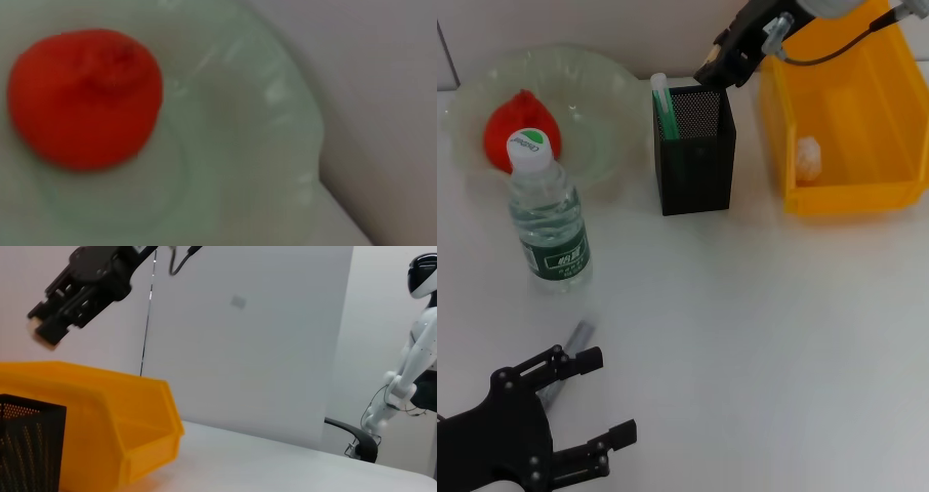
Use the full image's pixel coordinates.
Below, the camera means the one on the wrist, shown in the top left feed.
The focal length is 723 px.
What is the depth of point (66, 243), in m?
0.383
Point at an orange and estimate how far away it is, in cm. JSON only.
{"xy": [86, 96], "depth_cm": 37.6}
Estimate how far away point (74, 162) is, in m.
0.386
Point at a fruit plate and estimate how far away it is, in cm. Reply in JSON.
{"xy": [258, 166], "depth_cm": 41.8}
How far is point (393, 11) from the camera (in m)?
0.374
